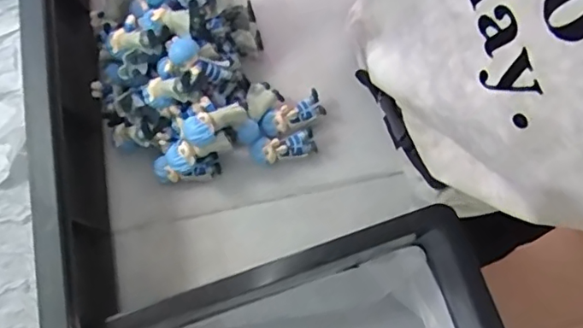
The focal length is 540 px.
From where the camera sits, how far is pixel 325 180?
0.533 m

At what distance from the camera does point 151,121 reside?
1.670 ft

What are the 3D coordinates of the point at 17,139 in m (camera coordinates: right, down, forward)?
(-0.260, -0.023, 0.516)

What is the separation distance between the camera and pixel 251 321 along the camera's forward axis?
1.616 ft

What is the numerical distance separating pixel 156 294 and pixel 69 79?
24.1cm

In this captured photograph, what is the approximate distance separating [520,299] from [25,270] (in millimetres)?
1078

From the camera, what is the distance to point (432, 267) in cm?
49.1

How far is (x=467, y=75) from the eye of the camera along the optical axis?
0.961ft

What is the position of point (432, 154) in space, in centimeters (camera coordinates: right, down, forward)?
(10.4, -0.7, 40.2)

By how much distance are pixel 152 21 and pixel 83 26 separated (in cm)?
12.1

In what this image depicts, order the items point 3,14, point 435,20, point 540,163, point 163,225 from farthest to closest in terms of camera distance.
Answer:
point 3,14
point 163,225
point 435,20
point 540,163

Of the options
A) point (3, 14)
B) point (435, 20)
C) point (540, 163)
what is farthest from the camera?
point (3, 14)

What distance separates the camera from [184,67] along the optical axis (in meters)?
0.483

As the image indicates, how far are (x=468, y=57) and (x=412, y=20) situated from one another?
0.207ft

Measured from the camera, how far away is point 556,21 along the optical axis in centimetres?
23.9

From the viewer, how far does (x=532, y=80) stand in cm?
25.6

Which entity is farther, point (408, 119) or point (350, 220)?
point (350, 220)

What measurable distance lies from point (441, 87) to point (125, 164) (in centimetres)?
34.4

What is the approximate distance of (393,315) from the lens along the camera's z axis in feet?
1.596

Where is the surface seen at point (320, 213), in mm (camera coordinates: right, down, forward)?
(29, 49, 535)

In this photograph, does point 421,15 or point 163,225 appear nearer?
point 421,15

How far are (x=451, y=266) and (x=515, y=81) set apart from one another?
0.873ft

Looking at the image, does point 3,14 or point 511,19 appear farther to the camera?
point 3,14
